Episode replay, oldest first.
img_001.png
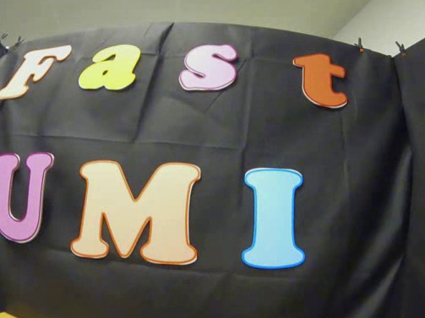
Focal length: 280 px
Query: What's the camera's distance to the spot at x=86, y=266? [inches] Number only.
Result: 25.3
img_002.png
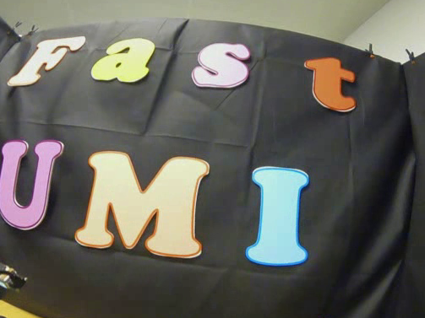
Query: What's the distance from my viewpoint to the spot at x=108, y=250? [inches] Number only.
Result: 26.2
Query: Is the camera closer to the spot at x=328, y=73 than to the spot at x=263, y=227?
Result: No.
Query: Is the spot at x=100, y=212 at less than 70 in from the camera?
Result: Yes.
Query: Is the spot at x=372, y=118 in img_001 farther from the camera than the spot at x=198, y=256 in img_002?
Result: Yes.
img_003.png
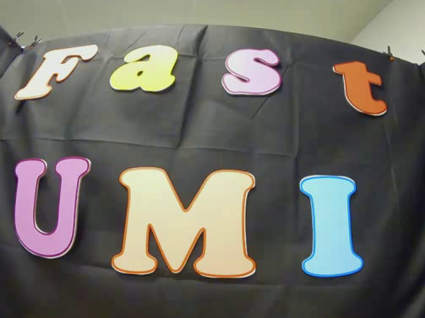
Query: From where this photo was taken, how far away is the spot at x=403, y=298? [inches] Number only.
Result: 22.3
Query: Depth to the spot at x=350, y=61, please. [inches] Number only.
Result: 36.8
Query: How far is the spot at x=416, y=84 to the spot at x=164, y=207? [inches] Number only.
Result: 45.4
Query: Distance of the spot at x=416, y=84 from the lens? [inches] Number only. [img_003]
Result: 35.6
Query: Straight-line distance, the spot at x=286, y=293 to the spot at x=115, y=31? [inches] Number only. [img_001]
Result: 51.0
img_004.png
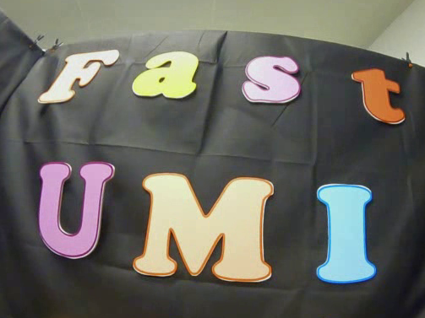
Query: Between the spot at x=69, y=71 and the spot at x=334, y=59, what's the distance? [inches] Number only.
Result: 42.8
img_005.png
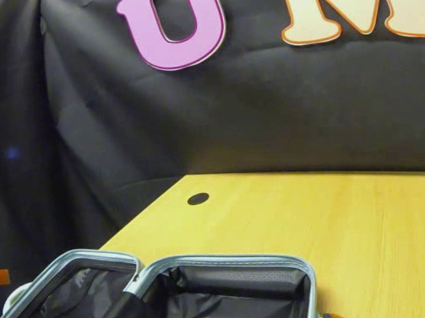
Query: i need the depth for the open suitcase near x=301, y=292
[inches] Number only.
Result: 10.2
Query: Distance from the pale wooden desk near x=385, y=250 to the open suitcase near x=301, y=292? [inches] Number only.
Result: 6.8
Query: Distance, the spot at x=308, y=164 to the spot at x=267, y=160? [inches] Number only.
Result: 4.0
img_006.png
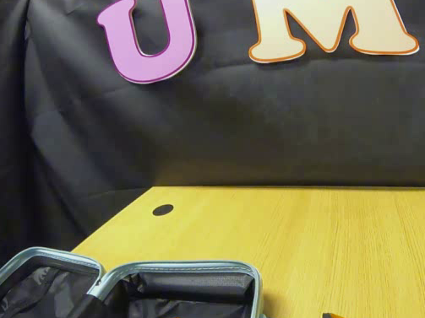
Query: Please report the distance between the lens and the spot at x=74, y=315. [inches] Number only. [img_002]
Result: 23.4
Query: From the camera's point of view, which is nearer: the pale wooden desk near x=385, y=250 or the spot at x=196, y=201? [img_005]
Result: pale wooden desk near x=385, y=250
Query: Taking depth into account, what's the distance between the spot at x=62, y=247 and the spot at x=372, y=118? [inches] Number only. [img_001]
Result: 44.3
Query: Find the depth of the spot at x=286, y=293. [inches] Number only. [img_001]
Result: 24.4
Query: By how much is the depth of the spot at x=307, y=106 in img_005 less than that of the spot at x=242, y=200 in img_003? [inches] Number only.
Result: 5.3
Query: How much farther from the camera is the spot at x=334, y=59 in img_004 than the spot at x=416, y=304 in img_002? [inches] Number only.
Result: 15.2
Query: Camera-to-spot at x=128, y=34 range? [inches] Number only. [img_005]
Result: 25.5
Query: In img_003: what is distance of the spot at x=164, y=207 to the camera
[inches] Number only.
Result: 26.4
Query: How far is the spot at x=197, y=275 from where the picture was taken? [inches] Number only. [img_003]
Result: 23.4
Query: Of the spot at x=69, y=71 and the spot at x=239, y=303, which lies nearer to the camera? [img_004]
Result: spot at x=239, y=303
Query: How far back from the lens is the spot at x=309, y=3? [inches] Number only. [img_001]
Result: 76.5
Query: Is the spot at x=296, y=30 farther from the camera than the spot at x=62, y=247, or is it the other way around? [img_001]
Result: spot at x=296, y=30
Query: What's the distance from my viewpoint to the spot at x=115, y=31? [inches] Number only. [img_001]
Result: 40.4
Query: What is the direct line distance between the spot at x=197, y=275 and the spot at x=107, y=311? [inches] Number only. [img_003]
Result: 10.6
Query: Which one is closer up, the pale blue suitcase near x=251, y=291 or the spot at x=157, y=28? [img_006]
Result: pale blue suitcase near x=251, y=291
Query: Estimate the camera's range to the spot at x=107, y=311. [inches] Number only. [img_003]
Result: 21.8
